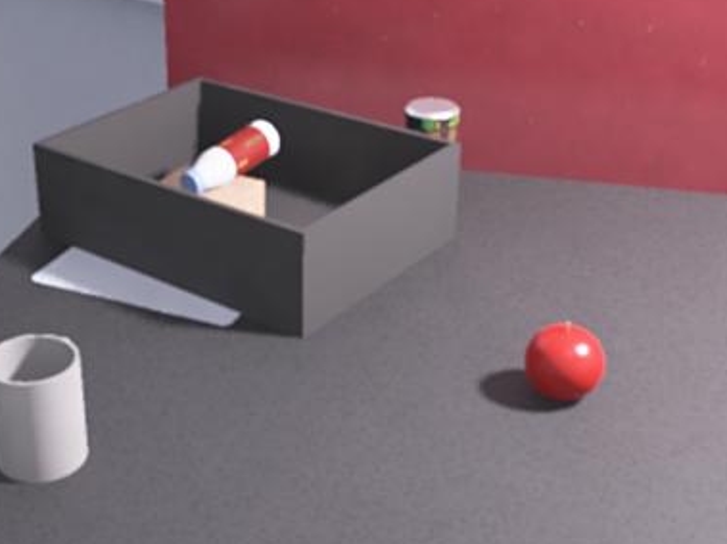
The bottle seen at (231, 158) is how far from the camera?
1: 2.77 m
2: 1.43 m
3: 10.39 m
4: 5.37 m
2
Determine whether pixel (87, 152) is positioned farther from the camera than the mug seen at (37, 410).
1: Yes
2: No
1
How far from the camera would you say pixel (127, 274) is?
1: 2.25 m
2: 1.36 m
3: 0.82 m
2
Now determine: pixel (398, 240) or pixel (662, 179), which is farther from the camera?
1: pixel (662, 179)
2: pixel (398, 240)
1
